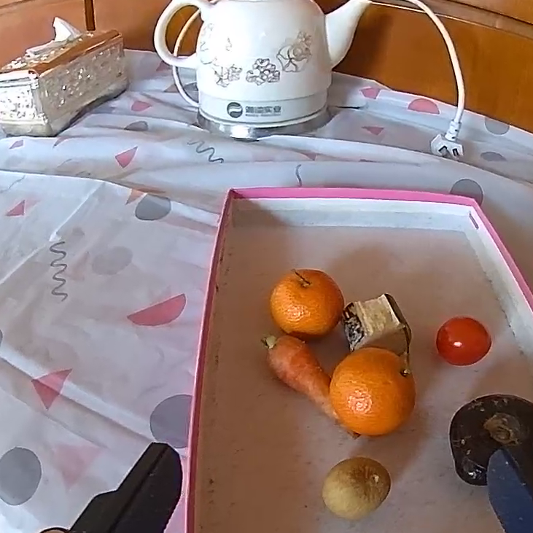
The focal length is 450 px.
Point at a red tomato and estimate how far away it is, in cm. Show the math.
Pixel: (463, 340)
Edges: (463, 316), (463, 366)
Apparent size = 366 − 316 = 50 px
True size ≈ 2.8 cm
Distance from the camera = focal length × true size ÷ apparent size = 450 × 2.8 ÷ 50 = 25.2 cm
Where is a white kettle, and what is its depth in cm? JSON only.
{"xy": [265, 50], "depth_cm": 37.2}
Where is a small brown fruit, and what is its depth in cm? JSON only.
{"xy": [356, 488], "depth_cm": 17.2}
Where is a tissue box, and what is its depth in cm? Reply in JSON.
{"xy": [60, 79], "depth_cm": 41.4}
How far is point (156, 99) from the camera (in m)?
0.500
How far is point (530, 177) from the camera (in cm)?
44.0
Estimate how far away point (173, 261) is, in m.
0.294
